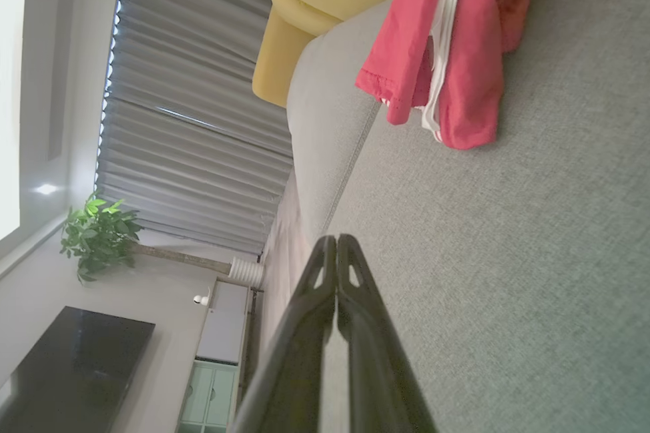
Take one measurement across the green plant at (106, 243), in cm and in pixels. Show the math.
Actual span: about 65.6 cm
Edges: (82, 208), (121, 265)
Span in the image = sqrt((121 - 82)^2 + (265 - 208)^2) = 69 px
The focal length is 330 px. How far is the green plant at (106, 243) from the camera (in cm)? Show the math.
Depth = focal length * actual span / span in the image = 330 * 65.6 / 69 = 313.7 cm
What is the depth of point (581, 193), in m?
0.137
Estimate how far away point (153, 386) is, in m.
2.370
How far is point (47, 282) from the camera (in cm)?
279.4
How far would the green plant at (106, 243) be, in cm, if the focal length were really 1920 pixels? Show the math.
Depth = focal length * actual span / span in the image = 1920 * 65.6 / 69 = 1825.4 cm
